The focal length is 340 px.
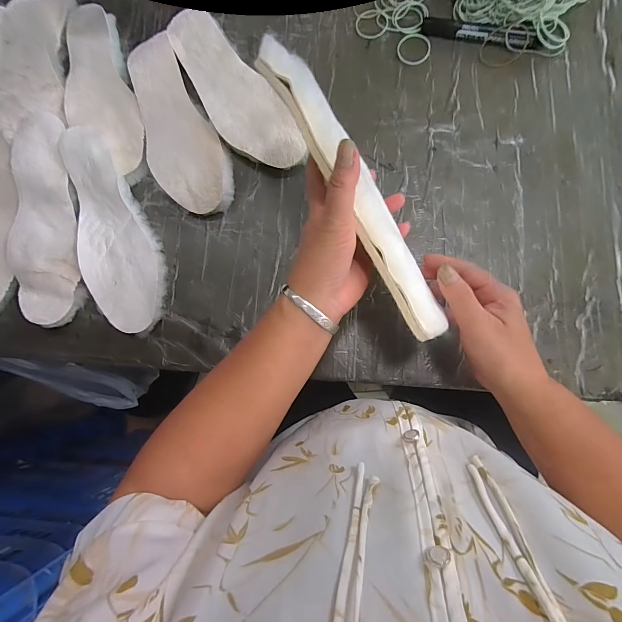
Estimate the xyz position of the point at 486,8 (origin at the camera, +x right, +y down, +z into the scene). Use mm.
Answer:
(213, -365, 416)

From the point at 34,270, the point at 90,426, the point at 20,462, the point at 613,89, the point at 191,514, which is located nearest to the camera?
the point at 191,514

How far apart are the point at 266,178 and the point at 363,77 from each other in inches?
7.06

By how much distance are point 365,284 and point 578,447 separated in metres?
0.21

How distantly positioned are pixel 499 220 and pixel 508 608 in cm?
35.3

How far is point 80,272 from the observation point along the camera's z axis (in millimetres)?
436

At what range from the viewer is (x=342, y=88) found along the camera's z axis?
17.54 inches

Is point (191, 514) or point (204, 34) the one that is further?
point (204, 34)

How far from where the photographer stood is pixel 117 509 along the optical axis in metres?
0.24

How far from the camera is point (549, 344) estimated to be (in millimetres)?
364

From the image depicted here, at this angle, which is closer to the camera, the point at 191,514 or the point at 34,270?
the point at 191,514

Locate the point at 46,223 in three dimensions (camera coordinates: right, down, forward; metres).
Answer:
(-0.348, -0.115, 0.453)

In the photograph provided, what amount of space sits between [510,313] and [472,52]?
344 mm

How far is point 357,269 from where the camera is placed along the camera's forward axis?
0.29m

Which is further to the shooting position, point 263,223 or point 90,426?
point 90,426

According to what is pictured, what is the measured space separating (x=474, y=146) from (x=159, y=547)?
48.5 cm

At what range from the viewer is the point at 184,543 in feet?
0.74

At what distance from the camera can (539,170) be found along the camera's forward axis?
0.39m

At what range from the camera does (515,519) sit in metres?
0.20

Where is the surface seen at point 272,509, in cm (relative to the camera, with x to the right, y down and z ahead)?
(-2.5, 13.0, 22.5)

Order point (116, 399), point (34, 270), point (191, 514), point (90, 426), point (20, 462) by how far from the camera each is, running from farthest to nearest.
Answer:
point (90, 426)
point (20, 462)
point (116, 399)
point (34, 270)
point (191, 514)

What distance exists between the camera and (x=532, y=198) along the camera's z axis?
0.39m

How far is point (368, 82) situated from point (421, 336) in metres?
0.35
